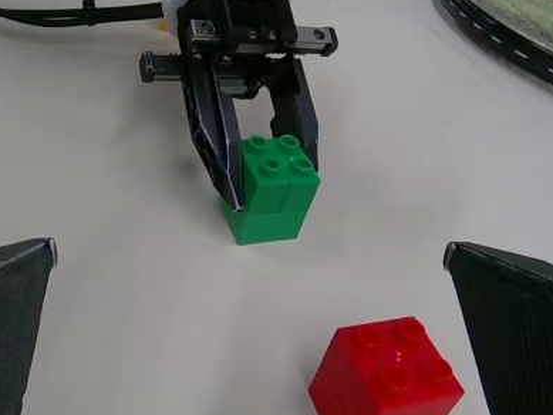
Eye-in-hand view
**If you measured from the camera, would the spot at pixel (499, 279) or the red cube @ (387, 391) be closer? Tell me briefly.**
The closer one is the spot at pixel (499, 279).

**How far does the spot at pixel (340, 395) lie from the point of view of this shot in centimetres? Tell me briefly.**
About 17.4cm.

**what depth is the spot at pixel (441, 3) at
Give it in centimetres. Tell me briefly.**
Depth: 57.1cm.

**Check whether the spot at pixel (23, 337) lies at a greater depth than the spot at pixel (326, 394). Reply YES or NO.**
NO

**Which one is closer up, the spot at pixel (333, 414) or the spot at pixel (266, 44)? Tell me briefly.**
It looks like the spot at pixel (333, 414) is nearer.

